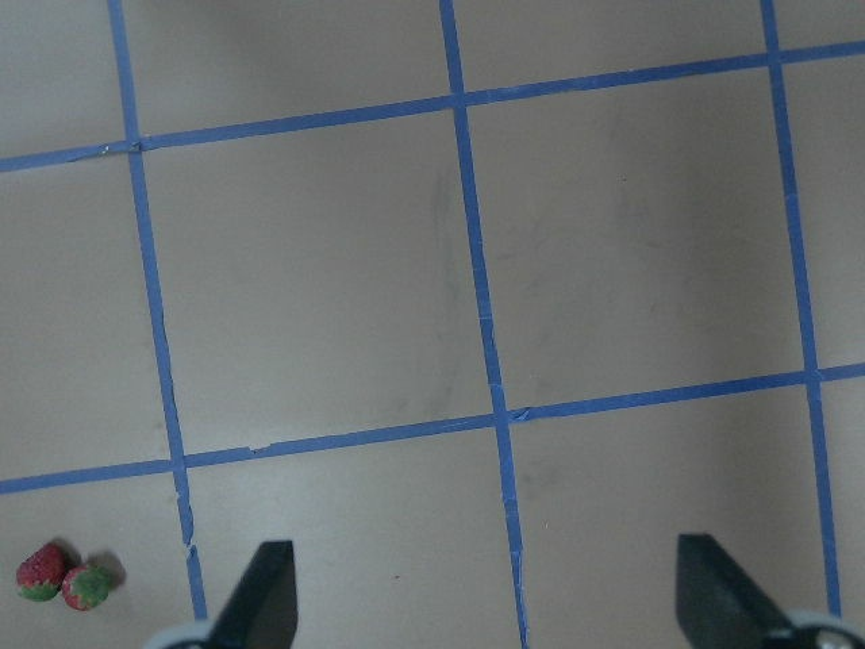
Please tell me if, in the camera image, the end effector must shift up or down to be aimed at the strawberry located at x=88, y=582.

Down

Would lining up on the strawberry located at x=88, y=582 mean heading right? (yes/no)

No

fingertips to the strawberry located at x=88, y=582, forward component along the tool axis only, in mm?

272 millimetres

